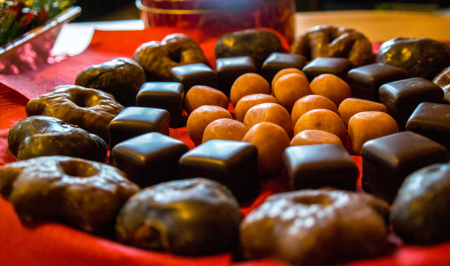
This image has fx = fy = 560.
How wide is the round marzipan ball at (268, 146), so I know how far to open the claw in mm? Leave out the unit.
20
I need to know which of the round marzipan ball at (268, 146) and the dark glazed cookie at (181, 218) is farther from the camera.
round marzipan ball
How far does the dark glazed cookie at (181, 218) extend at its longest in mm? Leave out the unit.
40
